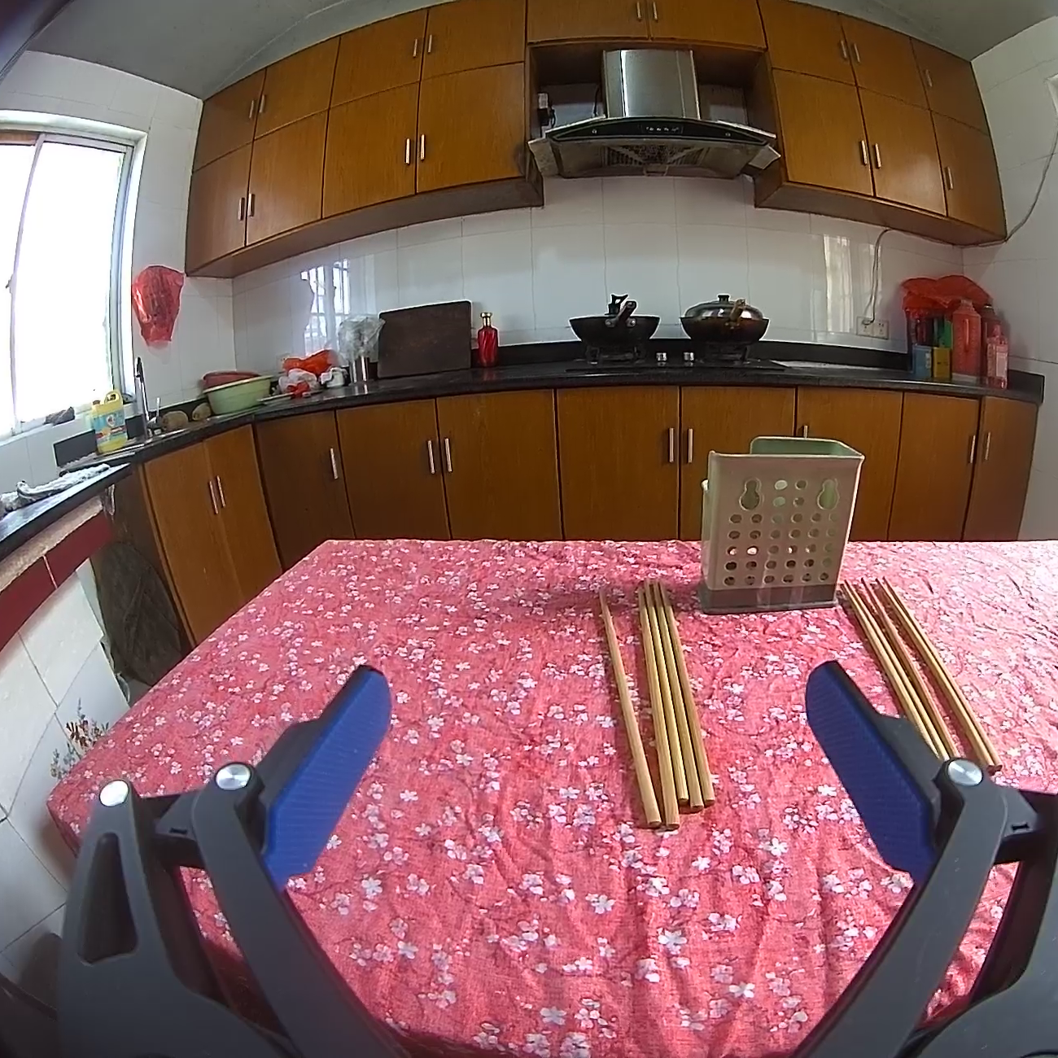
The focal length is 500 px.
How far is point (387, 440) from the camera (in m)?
1.537
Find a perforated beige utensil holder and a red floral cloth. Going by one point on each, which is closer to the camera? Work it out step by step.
Perforated beige utensil holder: at (776, 504), depth ≈ 39.4 cm
Red floral cloth: at (491, 894), depth ≈ 18.8 cm
Depths: 18.8 < 39.4
Answer: red floral cloth
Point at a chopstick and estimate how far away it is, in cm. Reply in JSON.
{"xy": [618, 670], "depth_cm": 35.6}
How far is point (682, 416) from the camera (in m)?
1.508
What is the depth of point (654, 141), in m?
1.334
